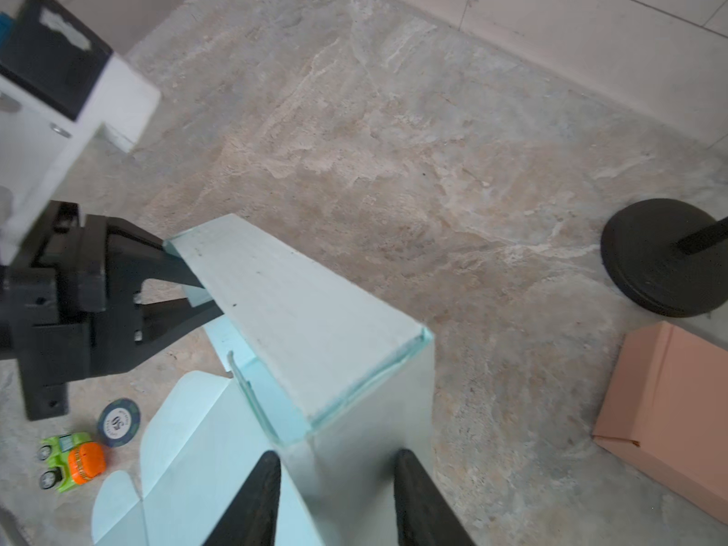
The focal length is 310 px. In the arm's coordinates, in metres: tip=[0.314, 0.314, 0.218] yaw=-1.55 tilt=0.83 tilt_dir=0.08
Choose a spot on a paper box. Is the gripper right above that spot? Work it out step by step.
Paper box: pixel (327, 357)
Going straight down, the gripper lands at: (327, 469)
Error right in the picture ~ 0.002 m
Error up in the picture ~ 0.027 m
Picture right, in the arm's axes = (cos(yaw), sin(yaw)) = (cos(-1.55), sin(-1.55)) = (0.021, -1.000)
Picture up, in the arm's axes = (-sin(yaw), cos(yaw)) = (1.000, 0.021)
Move = error right * picture right + error up * picture up = 0.002 * (0.021, -1.000) + 0.027 * (1.000, 0.021) = (0.027, -0.001) m
Goal = tip + move = (0.314, 0.314) + (0.027, -0.001) = (0.341, 0.313) m
Distance to move = sqrt(0.027**2 + (-0.001)**2) = 0.027 m
Lined up (within 0.02 m)? 0.027 >= 0.02, so no
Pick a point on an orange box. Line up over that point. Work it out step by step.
Orange box: pixel (693, 413)
Going straight down, the gripper lands at: (327, 469)
Error right in the picture ~ 0.269 m
Error up in the picture ~ 0.015 m
Picture right, in the arm's axes = (cos(yaw), sin(yaw)) = (cos(-1.55), sin(-1.55)) = (0.021, -1.000)
Picture up, in the arm's axes = (-sin(yaw), cos(yaw)) = (1.000, 0.021)
Move = error right * picture right + error up * picture up = 0.269 * (0.021, -1.000) + 0.015 * (1.000, 0.021) = (0.021, -0.269) m
Goal = tip + move = (0.314, 0.314) + (0.021, -0.269) = (0.335, 0.045) m
Distance to move = sqrt(0.021**2 + (-0.269)**2) = 0.270 m
Lined up before moving (within 0.02 m)? 0.270 >= 0.02, so no
